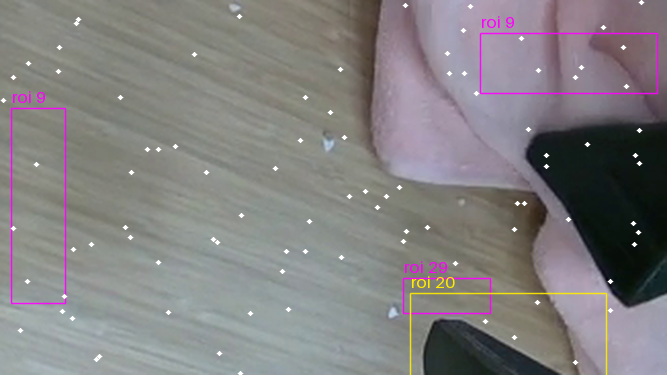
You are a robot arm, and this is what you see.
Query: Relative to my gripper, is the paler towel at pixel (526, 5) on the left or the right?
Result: right
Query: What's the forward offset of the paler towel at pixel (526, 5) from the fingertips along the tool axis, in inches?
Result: 6.3
